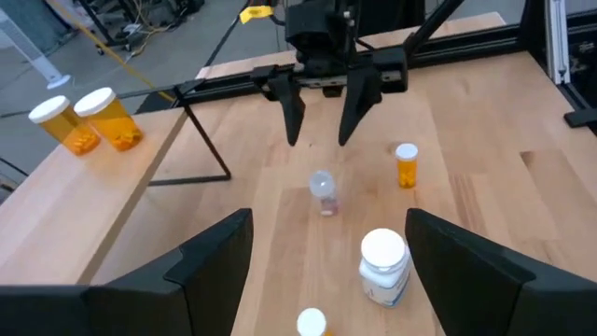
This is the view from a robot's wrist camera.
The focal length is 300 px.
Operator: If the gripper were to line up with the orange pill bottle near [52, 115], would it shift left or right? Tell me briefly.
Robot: Horizontally, the orange pill bottle near [52, 115] is offset from the gripper to the left.
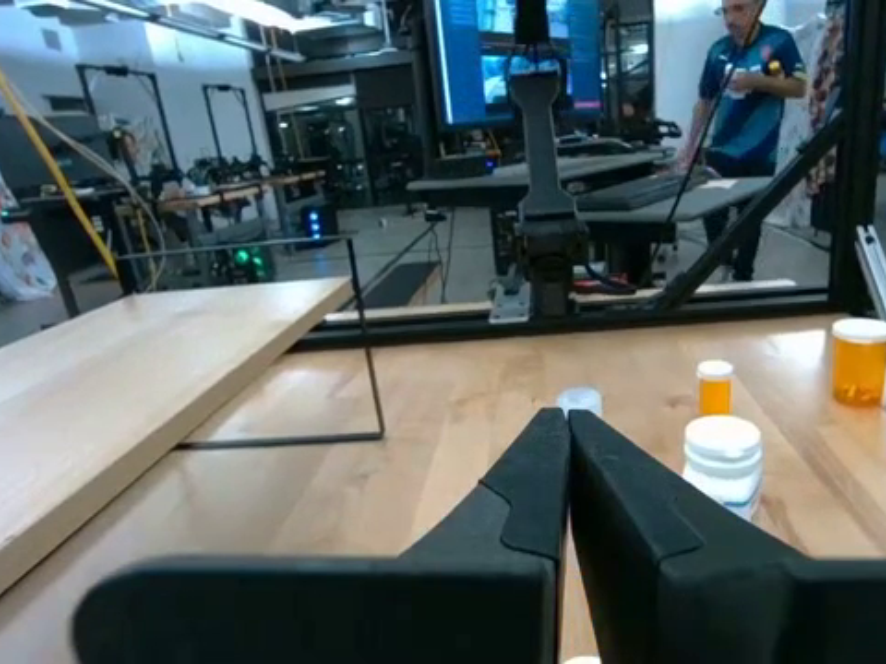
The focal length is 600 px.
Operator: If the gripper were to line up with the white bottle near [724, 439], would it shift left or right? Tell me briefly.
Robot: Horizontally, the white bottle near [724, 439] is offset from the gripper to the right.
